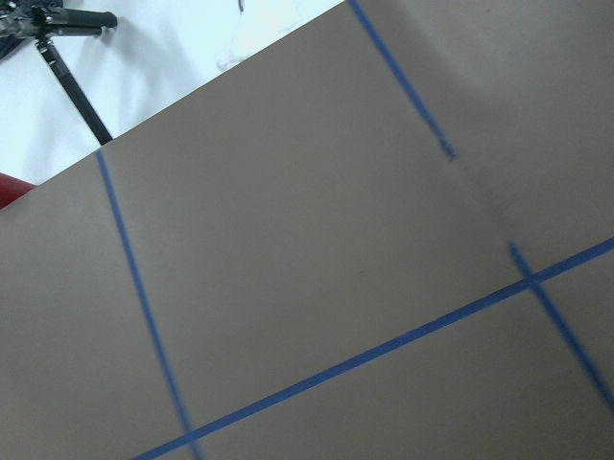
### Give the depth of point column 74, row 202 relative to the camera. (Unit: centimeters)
59 centimeters

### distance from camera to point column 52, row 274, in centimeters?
57 centimeters

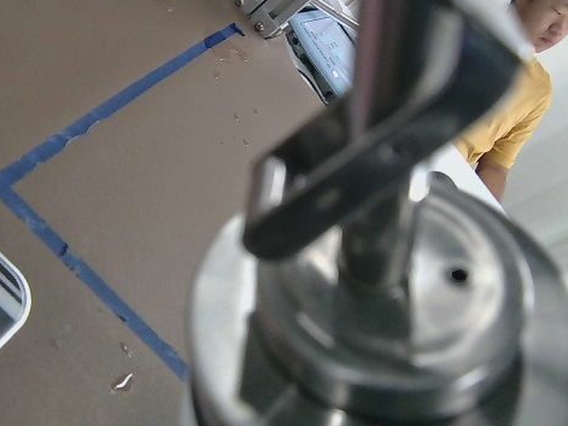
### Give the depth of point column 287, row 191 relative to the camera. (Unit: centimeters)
12 centimeters

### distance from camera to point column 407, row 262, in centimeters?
13 centimeters

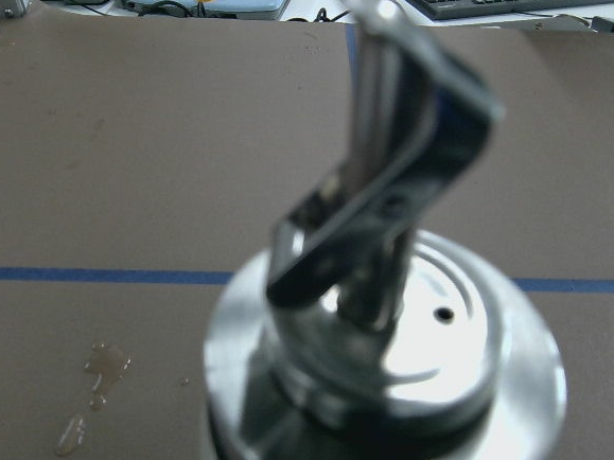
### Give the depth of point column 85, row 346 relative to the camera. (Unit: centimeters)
26 centimeters

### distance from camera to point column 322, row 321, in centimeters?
14 centimeters

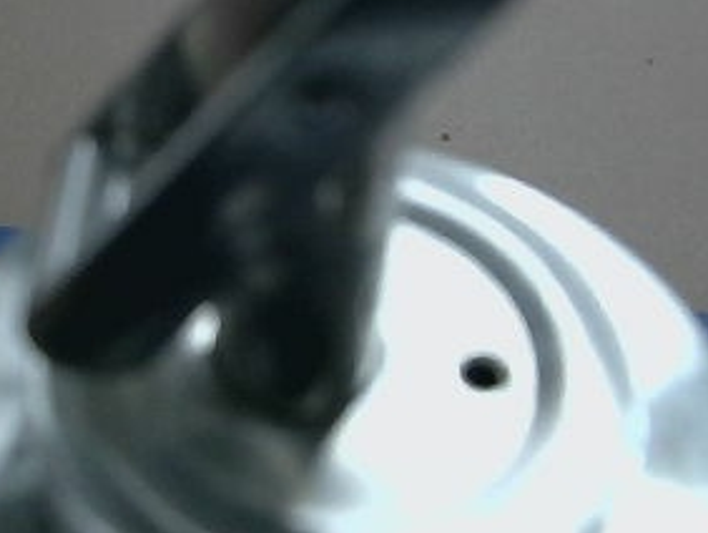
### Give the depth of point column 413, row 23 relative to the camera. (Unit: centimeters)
10 centimeters

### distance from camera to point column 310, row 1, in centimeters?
10 centimeters

